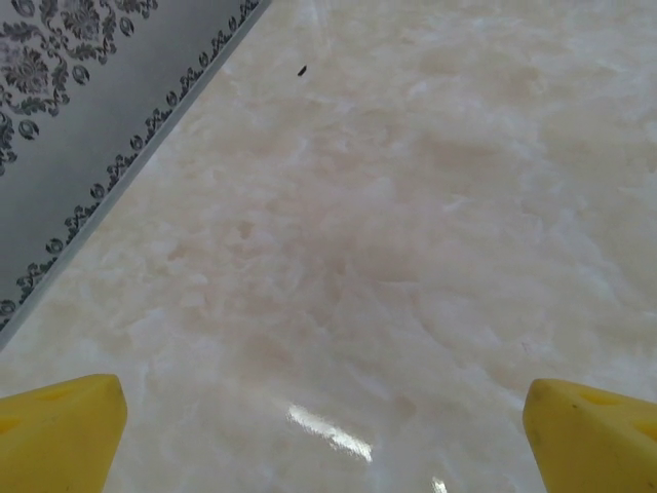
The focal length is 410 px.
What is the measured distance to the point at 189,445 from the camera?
0.22 meters

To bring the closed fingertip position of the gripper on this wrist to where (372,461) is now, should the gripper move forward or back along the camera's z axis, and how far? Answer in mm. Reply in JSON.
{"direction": "forward", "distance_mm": 104}

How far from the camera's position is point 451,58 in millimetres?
313

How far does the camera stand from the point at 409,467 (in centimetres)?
19.4

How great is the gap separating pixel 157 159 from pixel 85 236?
3.12 inches

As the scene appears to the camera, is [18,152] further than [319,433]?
Yes

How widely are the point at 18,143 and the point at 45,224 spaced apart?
0.06 metres

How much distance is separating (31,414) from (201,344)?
0.17m

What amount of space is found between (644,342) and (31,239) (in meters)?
0.39

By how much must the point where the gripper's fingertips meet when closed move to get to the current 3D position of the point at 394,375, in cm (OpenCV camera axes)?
(3.8, 3.2, 12.1)

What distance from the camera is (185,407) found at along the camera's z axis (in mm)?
226

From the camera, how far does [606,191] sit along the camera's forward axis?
24.0 centimetres

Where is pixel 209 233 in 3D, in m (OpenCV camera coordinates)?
(-0.077, -0.011, 0.277)

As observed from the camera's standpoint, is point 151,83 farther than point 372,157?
Yes

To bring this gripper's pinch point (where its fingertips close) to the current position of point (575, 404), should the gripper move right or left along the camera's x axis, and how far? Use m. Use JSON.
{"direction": "right", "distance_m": 0.048}

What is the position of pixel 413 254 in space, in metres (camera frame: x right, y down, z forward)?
(0.055, 0.002, 0.244)

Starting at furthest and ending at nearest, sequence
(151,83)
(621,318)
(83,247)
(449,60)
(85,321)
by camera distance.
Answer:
(151,83), (449,60), (83,247), (85,321), (621,318)

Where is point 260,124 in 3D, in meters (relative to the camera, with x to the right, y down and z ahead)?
(-0.048, -0.098, 0.315)

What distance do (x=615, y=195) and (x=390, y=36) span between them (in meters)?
0.21

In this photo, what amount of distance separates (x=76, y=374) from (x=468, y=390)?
0.23 meters

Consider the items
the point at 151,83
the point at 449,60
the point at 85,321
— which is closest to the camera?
the point at 85,321

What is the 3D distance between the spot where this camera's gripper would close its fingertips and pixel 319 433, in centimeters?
12.9

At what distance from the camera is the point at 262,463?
0.21 metres

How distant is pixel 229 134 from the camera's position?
316 mm

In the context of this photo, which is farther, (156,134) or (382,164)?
(156,134)

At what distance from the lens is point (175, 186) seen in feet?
0.99

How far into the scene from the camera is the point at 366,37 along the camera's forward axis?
0.34m
